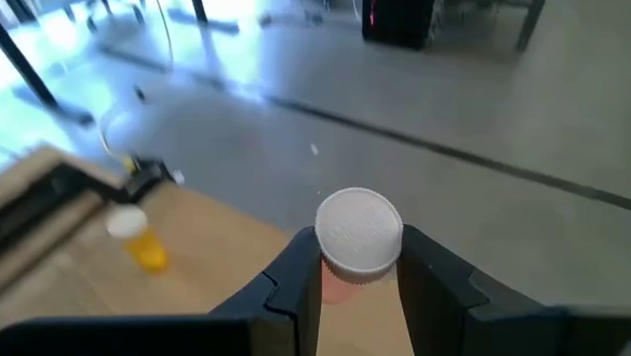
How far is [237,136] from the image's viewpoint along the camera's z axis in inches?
80.07

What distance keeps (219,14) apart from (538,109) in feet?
8.86

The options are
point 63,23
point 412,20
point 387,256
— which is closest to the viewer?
point 387,256

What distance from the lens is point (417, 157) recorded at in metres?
1.82

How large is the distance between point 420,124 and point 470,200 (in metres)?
0.59

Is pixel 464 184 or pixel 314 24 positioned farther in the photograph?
pixel 314 24

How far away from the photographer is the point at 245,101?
2.27 metres

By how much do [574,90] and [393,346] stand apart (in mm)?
2599

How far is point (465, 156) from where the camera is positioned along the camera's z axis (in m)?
1.81

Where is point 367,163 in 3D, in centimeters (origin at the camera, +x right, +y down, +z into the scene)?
(27.4, -7.2, 181.4)

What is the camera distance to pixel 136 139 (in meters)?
2.07

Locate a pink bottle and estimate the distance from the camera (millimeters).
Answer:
(357, 246), 93 millimeters

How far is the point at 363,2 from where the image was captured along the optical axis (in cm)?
257.7

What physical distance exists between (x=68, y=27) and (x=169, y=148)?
2.15 m

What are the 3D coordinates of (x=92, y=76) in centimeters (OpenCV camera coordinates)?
(-162.2, -73.9, 259.3)

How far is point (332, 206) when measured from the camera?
0.10 m

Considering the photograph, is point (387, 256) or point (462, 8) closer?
point (387, 256)

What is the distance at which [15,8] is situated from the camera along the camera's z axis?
9.257 feet
